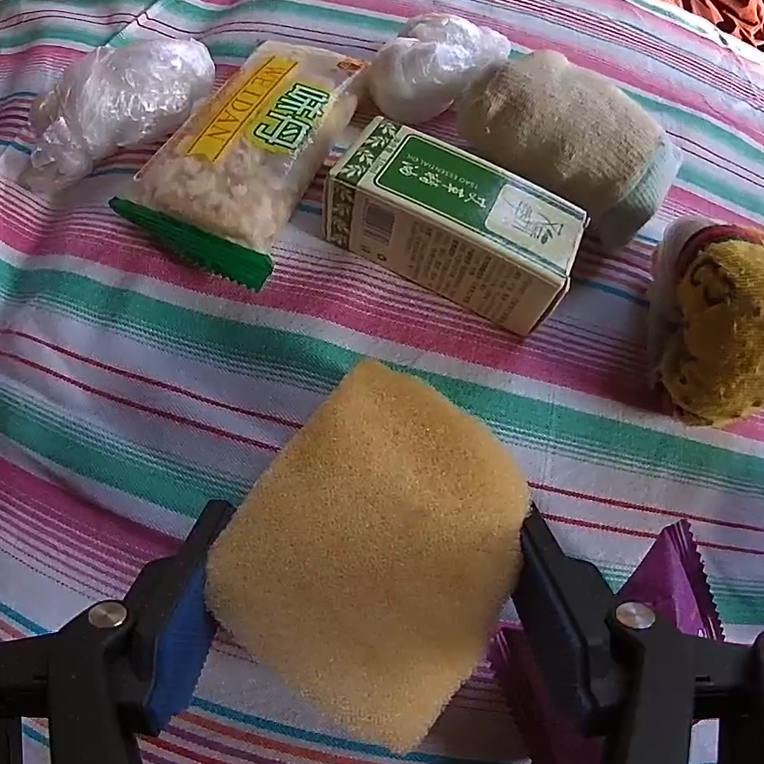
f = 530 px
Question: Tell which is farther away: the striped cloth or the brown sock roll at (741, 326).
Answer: the striped cloth

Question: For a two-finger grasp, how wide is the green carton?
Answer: 4.1 cm

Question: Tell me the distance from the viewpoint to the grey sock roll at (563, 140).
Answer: 14.8 cm

